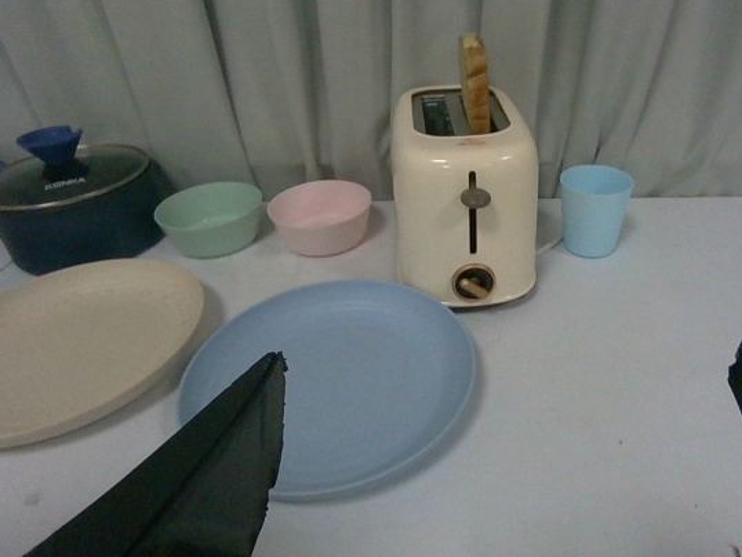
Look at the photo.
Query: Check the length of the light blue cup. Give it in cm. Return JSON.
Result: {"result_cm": 10.3}
